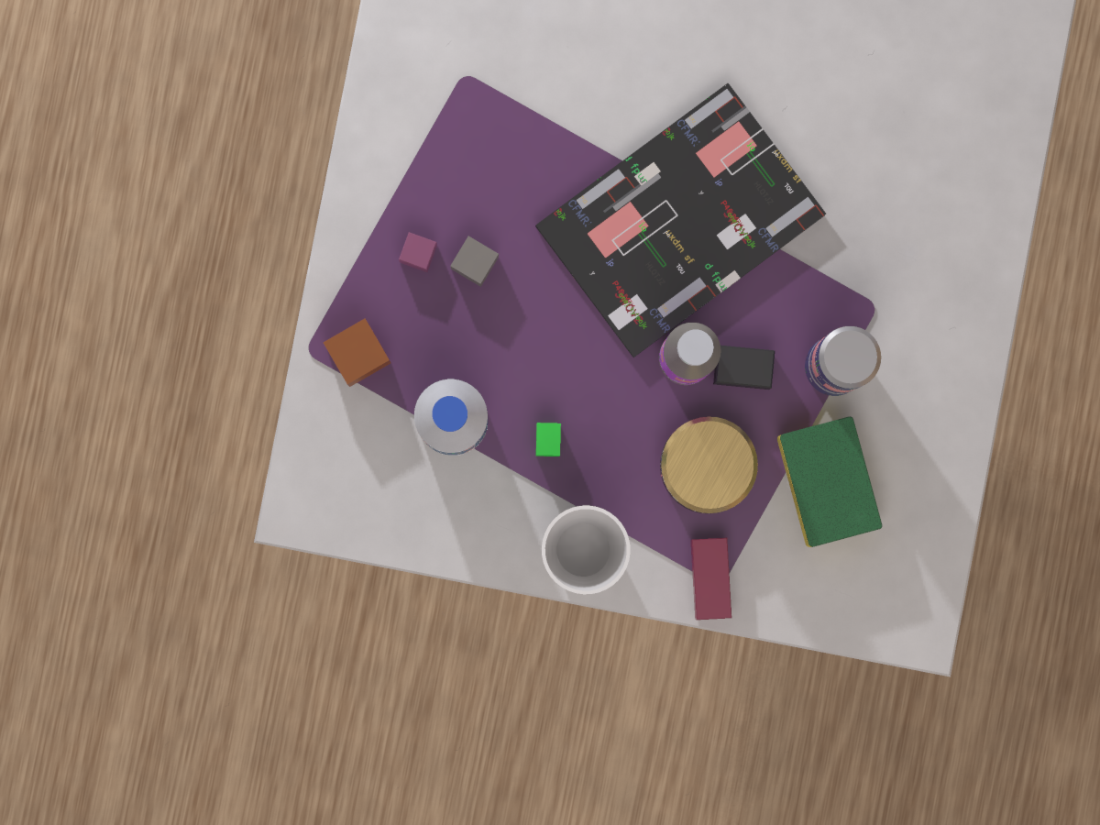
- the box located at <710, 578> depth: 2.70 m
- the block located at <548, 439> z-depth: 2.70 m
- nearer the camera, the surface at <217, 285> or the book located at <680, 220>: the book located at <680, 220>
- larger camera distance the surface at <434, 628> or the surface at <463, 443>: the surface at <434, 628>
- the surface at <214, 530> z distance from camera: 3.38 m
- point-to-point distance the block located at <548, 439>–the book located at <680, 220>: 0.23 m
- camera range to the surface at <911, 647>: 2.73 m
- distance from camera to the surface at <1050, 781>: 3.38 m
